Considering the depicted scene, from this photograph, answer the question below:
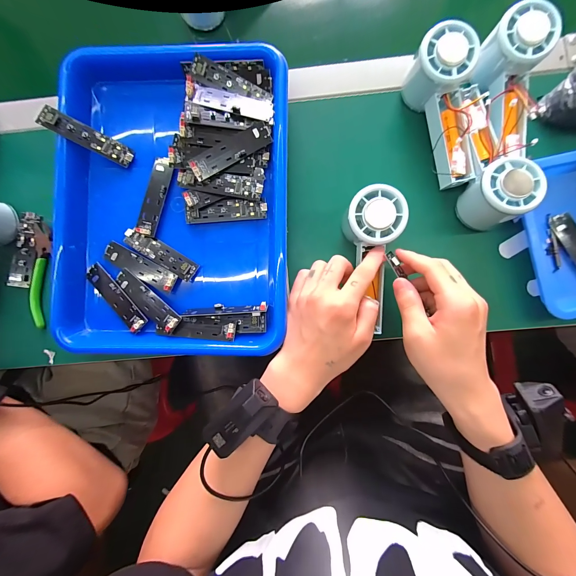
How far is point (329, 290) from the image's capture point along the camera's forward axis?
0.256m

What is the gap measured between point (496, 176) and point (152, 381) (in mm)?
633

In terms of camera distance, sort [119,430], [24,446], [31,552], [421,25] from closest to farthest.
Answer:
[31,552] → [24,446] → [119,430] → [421,25]

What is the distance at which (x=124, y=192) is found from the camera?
320 mm

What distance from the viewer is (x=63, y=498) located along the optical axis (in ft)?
0.943

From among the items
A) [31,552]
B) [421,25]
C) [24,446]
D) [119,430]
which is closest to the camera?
[31,552]

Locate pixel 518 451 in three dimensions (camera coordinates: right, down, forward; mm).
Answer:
(197, 140, 231)

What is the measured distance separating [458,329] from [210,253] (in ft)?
0.841

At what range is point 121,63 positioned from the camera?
31.0 centimetres

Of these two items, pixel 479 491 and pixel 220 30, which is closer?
pixel 479 491

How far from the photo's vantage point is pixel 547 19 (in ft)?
0.855

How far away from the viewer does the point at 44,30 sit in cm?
93.4

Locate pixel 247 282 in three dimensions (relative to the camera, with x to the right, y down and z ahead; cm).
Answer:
(-4.7, -0.6, 31.0)

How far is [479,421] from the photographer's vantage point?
0.750ft

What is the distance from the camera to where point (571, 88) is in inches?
11.42

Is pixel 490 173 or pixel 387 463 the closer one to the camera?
pixel 490 173

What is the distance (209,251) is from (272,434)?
0.670 ft

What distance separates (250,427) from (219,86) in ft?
1.145

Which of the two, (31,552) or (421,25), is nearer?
(31,552)

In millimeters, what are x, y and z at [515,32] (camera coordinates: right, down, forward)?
(223, -251, 265)

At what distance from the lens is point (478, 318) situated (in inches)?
8.80

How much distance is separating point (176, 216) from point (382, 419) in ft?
1.169

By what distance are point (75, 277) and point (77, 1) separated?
141.0cm
